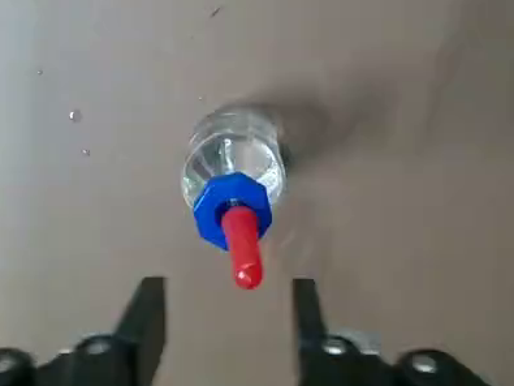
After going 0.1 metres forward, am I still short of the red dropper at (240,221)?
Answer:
no
